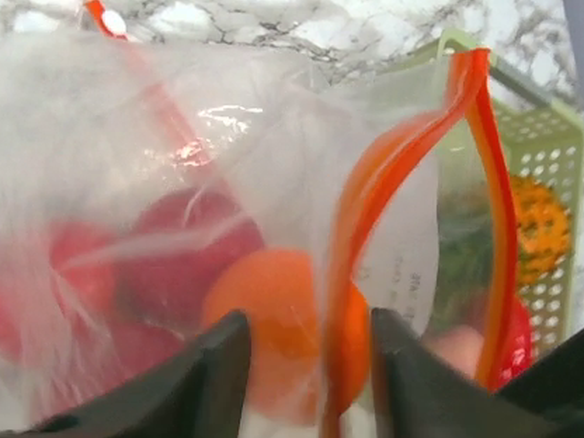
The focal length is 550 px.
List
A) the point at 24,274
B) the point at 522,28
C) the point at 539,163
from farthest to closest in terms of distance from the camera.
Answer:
the point at 522,28 > the point at 539,163 > the point at 24,274

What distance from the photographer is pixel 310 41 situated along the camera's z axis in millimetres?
442

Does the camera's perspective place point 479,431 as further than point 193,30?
No

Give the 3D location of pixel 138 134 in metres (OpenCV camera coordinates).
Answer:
(-0.089, -0.049, 0.330)

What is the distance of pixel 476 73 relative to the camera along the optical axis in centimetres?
15.9

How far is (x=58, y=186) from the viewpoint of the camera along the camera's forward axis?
12.39 inches

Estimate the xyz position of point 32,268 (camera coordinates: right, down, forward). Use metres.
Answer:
(-0.135, 0.026, 0.296)

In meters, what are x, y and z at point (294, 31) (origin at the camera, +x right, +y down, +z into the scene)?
(0.002, -0.144, 0.433)

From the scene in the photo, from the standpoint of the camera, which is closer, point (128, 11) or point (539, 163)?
point (128, 11)

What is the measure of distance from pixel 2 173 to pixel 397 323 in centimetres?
26.7

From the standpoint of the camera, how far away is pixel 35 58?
331 mm

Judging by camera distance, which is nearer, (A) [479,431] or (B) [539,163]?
(A) [479,431]

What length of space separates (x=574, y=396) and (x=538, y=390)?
11 millimetres

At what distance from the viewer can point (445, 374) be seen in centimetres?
9.3

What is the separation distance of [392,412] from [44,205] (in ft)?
0.875

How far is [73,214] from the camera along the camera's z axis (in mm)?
308

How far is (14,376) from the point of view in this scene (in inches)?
11.63

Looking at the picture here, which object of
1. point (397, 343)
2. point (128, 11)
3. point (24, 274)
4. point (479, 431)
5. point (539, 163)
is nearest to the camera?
point (479, 431)

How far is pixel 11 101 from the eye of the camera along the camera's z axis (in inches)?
12.69

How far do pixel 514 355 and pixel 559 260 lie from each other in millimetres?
101

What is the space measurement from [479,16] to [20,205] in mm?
466

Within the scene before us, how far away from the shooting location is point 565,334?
0.466 m

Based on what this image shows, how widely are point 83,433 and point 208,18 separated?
0.367m
